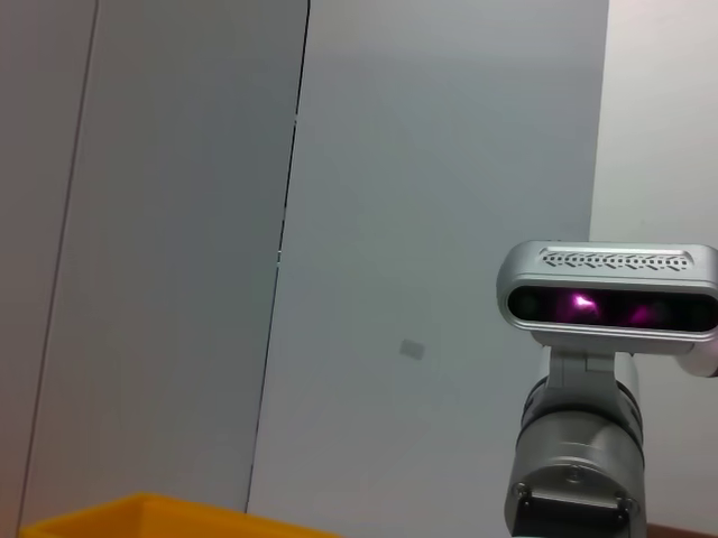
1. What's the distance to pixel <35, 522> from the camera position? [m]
0.548 m.
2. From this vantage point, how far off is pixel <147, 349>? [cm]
67.6 cm.
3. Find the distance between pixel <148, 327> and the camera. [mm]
672 mm.
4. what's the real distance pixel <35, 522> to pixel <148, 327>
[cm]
19.8 cm.
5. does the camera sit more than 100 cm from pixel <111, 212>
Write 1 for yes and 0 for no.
0
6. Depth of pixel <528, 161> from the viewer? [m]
0.896 m.
